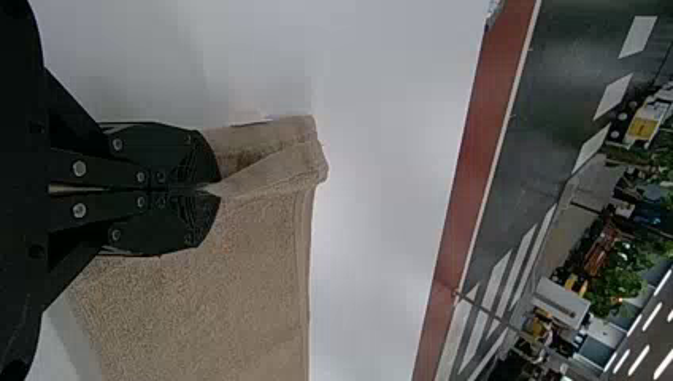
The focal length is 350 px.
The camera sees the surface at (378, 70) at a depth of 30 cm.
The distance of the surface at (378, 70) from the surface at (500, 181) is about 332 cm.
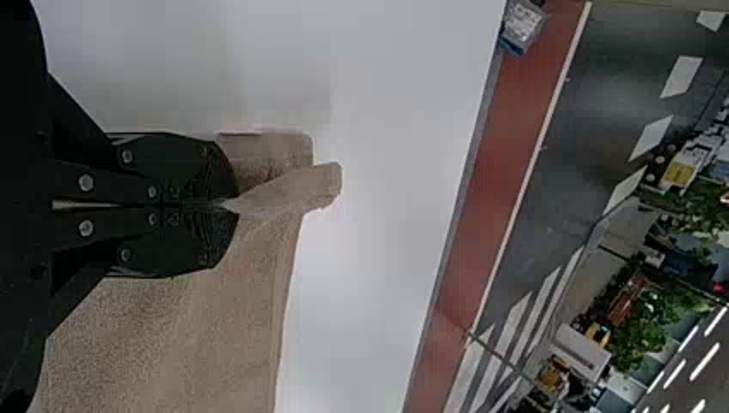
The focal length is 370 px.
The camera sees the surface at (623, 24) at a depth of 302 cm.
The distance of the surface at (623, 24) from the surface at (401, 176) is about 367 cm.
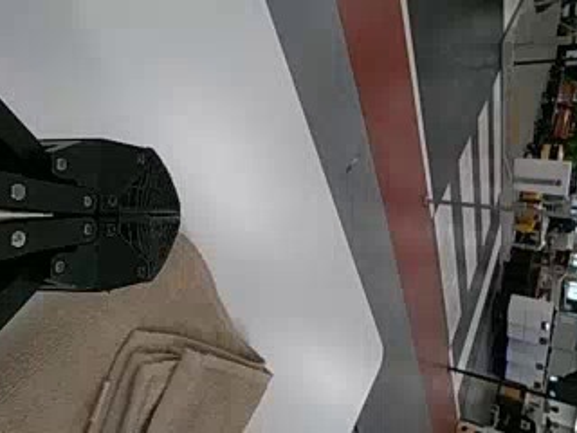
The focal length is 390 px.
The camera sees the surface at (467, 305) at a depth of 551 cm.
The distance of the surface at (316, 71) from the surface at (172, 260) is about 182 cm.
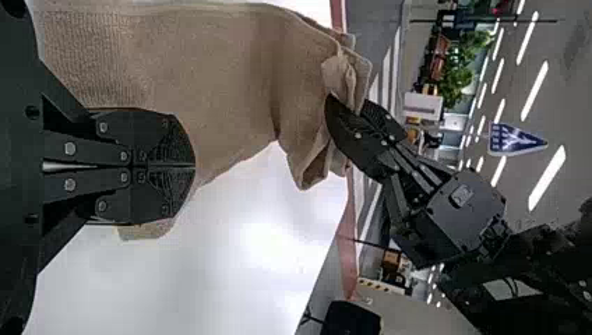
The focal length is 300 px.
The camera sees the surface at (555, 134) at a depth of 475 cm.
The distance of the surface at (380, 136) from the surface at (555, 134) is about 604 cm.
